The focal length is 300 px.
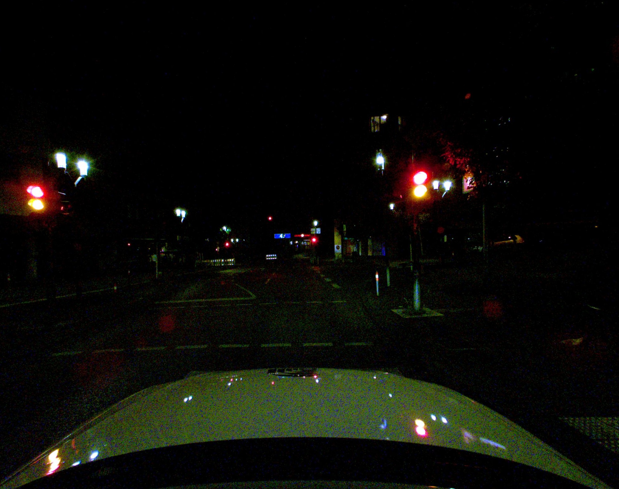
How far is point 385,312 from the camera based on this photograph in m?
7.27

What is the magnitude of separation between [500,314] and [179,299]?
9702mm

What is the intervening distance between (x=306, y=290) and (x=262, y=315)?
4.80 meters

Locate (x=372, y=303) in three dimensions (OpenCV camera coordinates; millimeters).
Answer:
(1719, 1618, 8507)

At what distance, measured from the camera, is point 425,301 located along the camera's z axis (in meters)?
8.38

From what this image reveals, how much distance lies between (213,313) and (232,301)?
6.29ft

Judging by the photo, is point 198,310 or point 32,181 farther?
point 32,181

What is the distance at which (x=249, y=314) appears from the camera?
7.44 meters

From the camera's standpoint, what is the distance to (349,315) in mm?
7178

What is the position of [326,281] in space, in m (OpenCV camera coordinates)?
(0.80, 1.82, 15.19)

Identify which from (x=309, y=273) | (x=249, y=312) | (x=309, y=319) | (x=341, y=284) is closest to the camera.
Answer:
(x=309, y=319)

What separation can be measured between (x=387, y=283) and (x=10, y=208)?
18.0 m

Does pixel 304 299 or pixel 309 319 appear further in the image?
pixel 304 299

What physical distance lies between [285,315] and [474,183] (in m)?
4.70

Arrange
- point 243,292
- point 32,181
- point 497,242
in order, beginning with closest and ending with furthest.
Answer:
point 243,292 < point 32,181 < point 497,242

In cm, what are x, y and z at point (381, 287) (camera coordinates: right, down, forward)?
(268, 161, 1163)

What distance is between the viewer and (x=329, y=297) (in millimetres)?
9849

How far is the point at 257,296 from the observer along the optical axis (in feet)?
34.7

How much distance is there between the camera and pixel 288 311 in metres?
7.83

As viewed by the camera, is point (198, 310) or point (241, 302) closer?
point (198, 310)

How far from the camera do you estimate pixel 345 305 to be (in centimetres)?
861

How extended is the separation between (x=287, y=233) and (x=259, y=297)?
52349 millimetres

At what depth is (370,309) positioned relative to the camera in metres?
7.78
